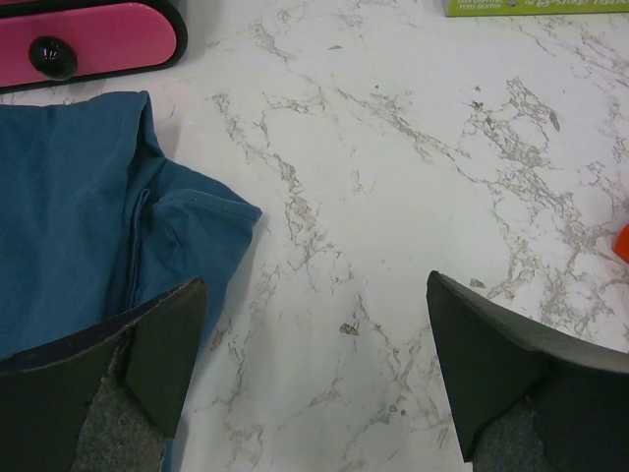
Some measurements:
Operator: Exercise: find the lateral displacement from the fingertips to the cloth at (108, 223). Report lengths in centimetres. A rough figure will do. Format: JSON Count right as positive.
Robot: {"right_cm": -11}
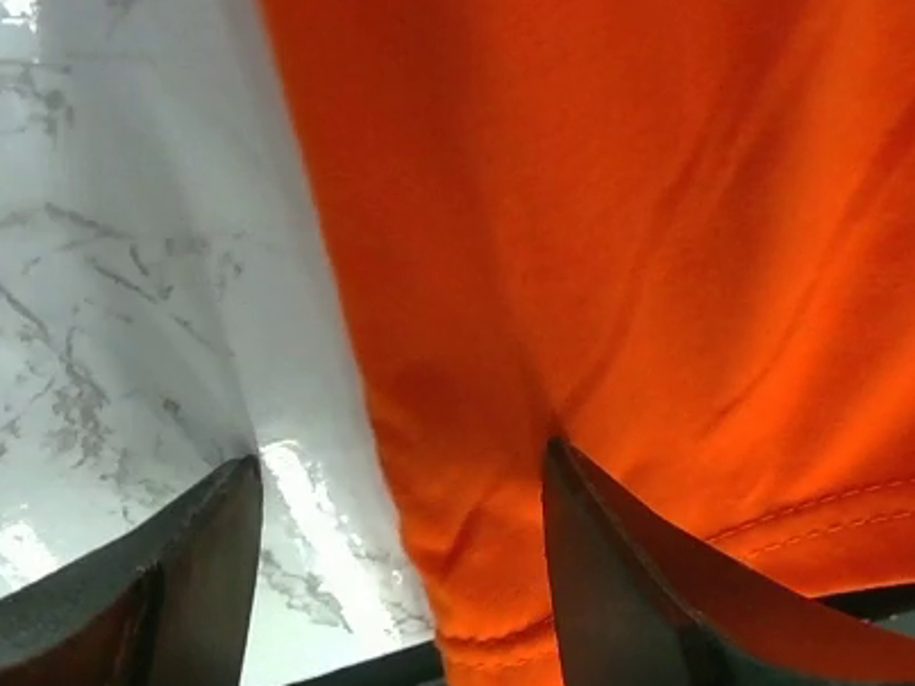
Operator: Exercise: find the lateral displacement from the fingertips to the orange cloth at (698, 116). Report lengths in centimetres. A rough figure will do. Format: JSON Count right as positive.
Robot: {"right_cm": 4}
